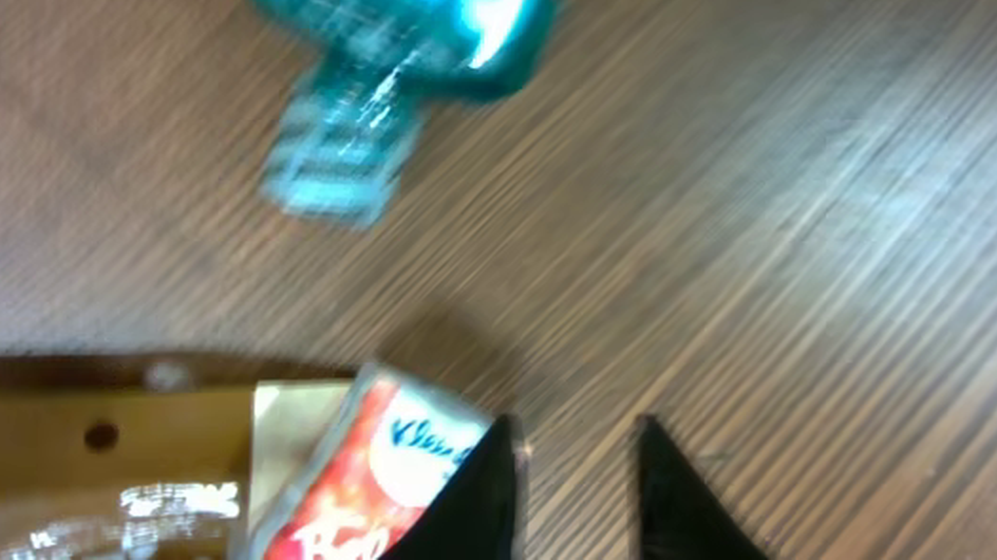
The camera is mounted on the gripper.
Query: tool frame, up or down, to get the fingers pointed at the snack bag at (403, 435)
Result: Move the gripper down.
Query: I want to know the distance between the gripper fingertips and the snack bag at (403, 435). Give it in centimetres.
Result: Distance from the fingertips to the snack bag at (403, 435): 11 centimetres.
